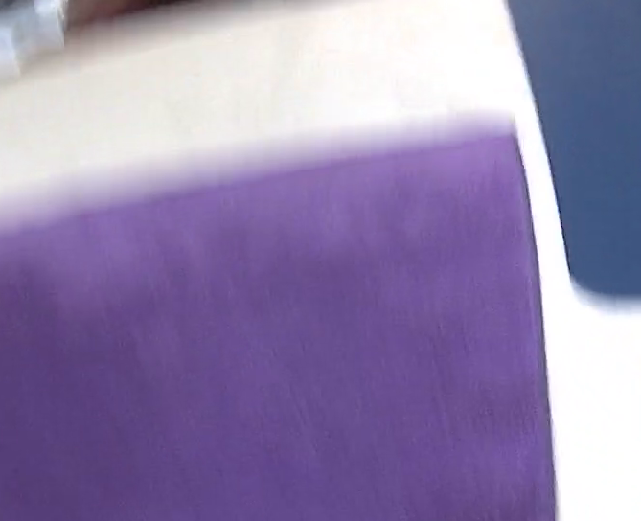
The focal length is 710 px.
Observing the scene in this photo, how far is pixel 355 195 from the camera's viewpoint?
0.378 meters

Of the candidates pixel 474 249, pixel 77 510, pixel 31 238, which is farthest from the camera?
pixel 31 238

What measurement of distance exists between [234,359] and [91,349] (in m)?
0.079

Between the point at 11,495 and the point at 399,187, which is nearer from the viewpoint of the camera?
the point at 11,495

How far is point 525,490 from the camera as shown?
0.752 ft

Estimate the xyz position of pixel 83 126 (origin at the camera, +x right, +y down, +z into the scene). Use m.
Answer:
(-0.185, -0.111, 0.548)

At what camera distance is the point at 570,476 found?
234 mm

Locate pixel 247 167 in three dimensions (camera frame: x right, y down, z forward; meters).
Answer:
(-0.043, -0.056, 0.429)

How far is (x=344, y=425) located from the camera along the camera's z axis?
0.267 m

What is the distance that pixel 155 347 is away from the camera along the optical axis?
0.325 metres

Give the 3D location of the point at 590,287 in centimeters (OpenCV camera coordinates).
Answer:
(11.7, 0.8, 29.6)

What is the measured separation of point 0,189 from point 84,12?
0.508 m

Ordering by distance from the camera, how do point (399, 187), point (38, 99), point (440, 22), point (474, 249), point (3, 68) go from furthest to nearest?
point (3, 68)
point (38, 99)
point (440, 22)
point (399, 187)
point (474, 249)

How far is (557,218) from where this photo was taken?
1.089 feet

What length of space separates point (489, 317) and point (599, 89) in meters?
0.204

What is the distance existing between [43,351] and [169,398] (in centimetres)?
8.8

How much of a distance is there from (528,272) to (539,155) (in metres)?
0.095

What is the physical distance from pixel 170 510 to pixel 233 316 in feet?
0.335

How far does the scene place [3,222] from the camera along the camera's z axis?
462 mm

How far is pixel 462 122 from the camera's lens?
0.411m

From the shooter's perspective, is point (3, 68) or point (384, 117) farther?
point (3, 68)

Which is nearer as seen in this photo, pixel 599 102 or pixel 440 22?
pixel 599 102

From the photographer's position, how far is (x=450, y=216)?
0.346 metres
